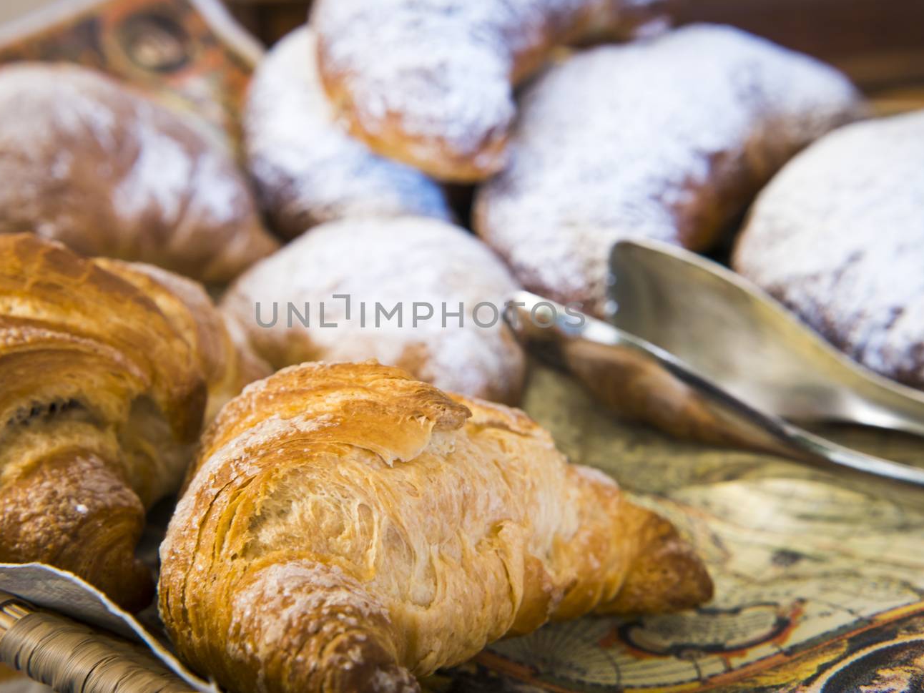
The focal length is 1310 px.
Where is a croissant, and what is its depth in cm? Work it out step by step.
Pixel: (648, 151)
Opposite edges: (483, 237), (819, 61)
Size in pixels = sqrt((819 - 483)^2 + (237 - 61)^2) = 379 px
True size: about 12.0 cm
Depth = focal length * true size / size in pixels = 1310 * 12.0 / 379 = 41.5 cm
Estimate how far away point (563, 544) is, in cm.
29.2
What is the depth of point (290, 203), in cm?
44.3
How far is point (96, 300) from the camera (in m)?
0.310
